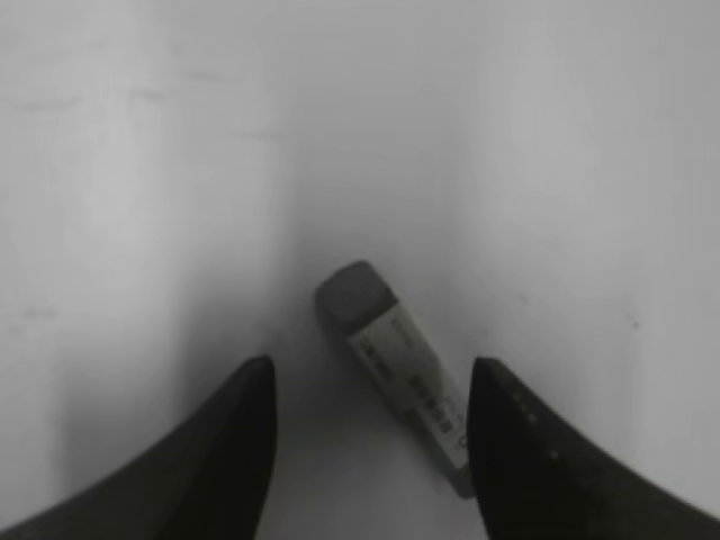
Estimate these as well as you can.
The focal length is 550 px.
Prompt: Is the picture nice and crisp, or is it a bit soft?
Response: It is soft and blurry, so the fine details and printed marks are hard to make out.

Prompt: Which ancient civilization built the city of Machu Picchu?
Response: The Inca built Machu Picchu in the 15th century.

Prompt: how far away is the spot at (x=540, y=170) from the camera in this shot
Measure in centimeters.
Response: 14.9 cm

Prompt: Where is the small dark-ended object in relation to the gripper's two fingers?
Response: It lies on the pale surface, with its lower end next to the right finger.

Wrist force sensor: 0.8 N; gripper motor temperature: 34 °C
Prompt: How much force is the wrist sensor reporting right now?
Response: 0.8 N

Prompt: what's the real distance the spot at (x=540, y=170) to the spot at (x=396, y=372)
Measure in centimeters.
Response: 6.6 cm

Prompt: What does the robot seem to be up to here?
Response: Probably picking up a small object

